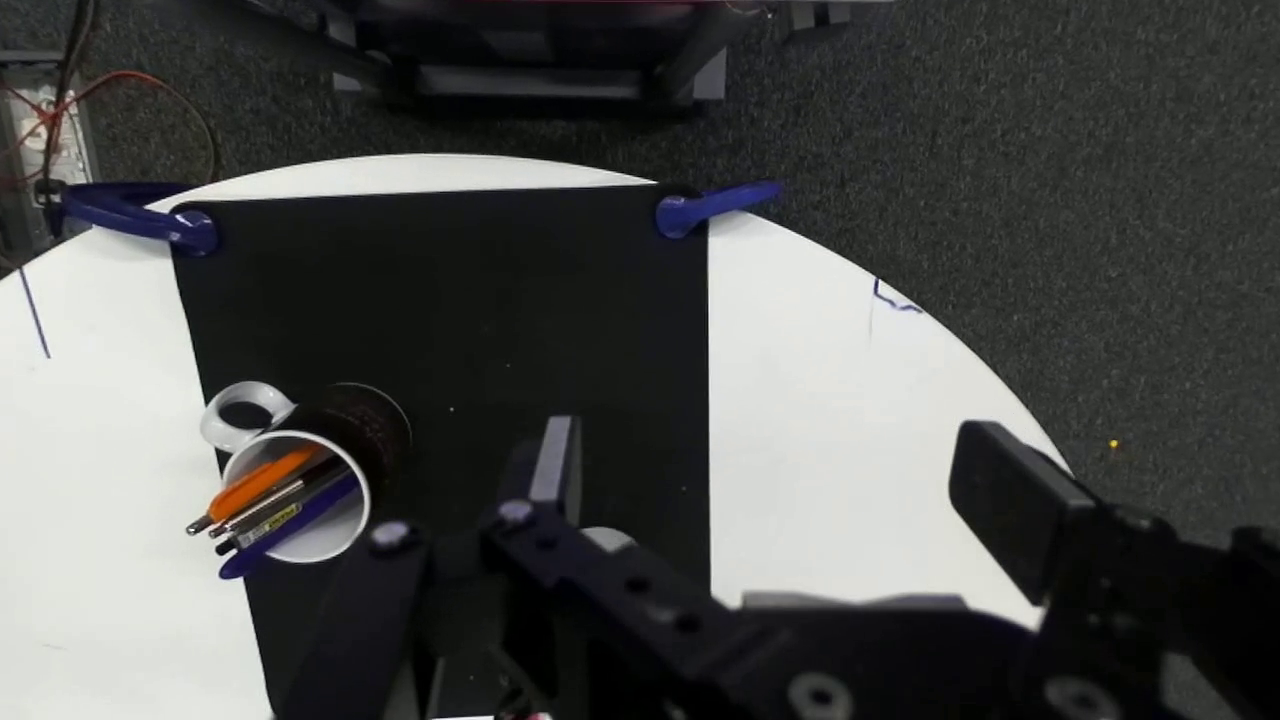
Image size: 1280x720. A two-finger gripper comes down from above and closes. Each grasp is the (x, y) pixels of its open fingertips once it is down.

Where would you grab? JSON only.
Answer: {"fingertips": [[710, 176], [718, 233]]}

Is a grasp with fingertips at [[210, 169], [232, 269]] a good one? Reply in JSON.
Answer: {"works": false, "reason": "misses"}

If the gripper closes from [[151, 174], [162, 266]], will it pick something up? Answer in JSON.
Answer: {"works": true}

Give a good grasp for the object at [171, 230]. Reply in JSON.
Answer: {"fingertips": [[139, 187], [139, 244]]}

